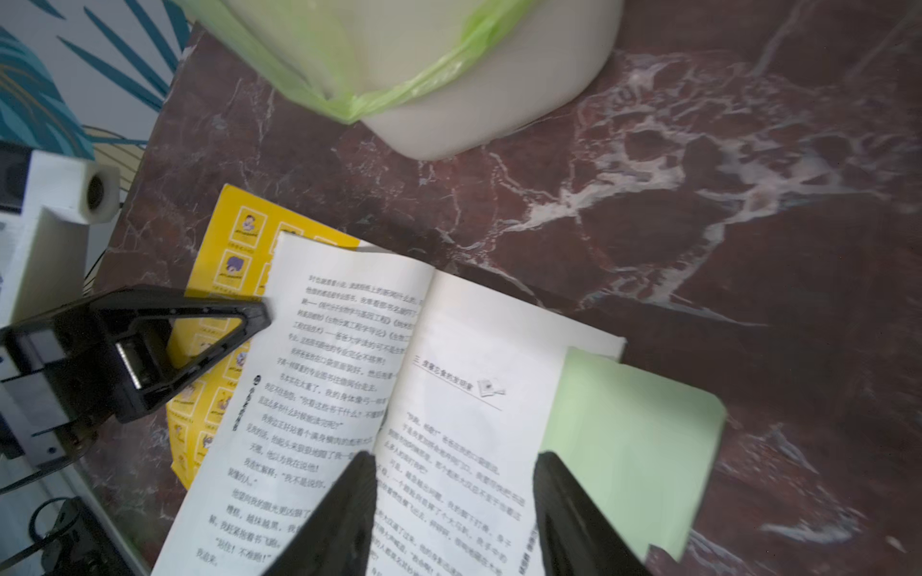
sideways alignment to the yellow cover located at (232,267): left 6 inches
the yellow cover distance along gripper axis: 5 inches
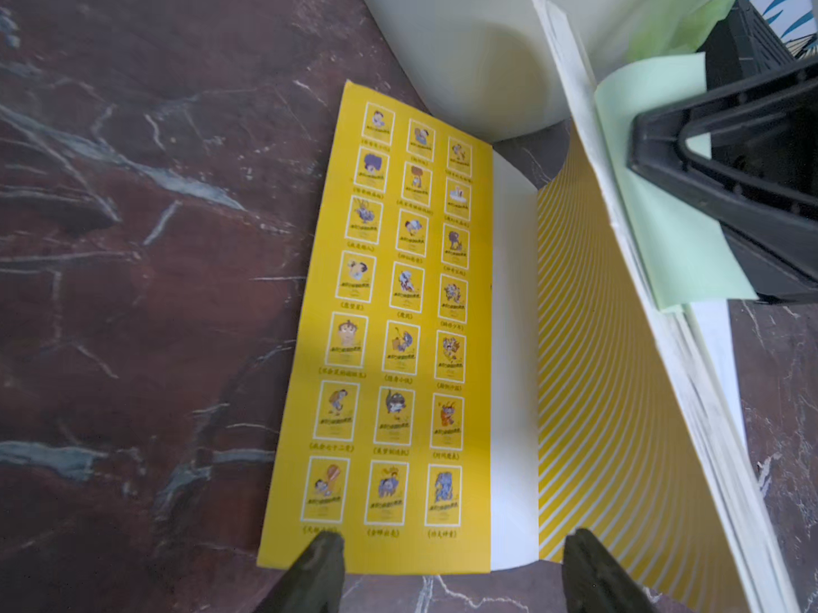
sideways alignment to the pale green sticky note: right 3 inches
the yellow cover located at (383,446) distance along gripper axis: 2 inches
